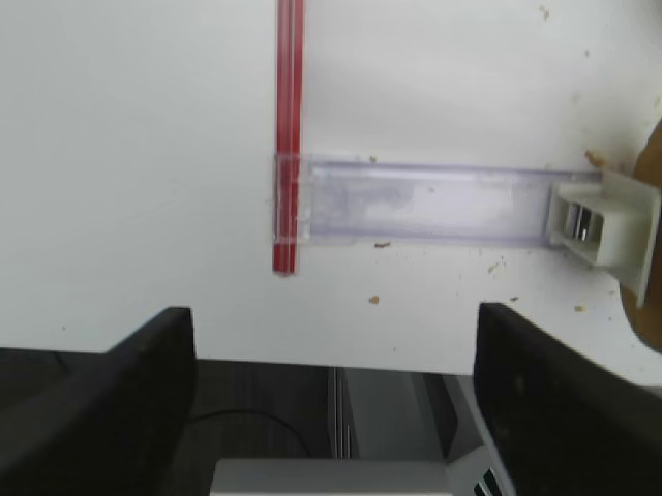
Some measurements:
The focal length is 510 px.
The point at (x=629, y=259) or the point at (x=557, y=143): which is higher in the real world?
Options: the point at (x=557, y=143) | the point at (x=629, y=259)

the point at (x=629, y=259)

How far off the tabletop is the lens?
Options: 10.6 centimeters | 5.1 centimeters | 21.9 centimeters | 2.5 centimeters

21.9 centimeters

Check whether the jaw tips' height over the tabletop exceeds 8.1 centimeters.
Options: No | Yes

Yes

